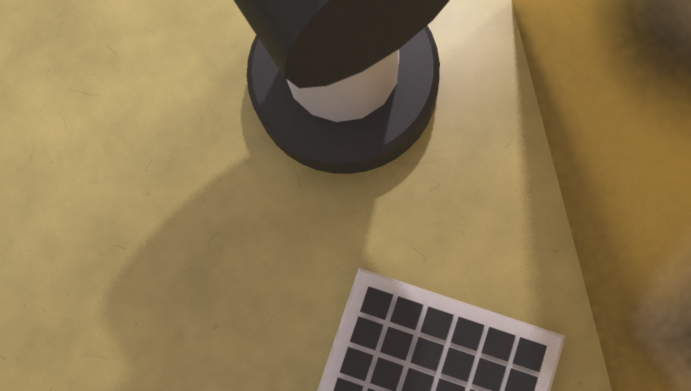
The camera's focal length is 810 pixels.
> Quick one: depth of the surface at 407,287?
approx. 49.5 centimeters
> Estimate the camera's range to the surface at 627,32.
approx. 34.3 centimeters
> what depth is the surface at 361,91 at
approx. 45.4 centimeters
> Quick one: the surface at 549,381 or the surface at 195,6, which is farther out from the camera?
the surface at 195,6
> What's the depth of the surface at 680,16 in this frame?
approx. 28.8 centimeters
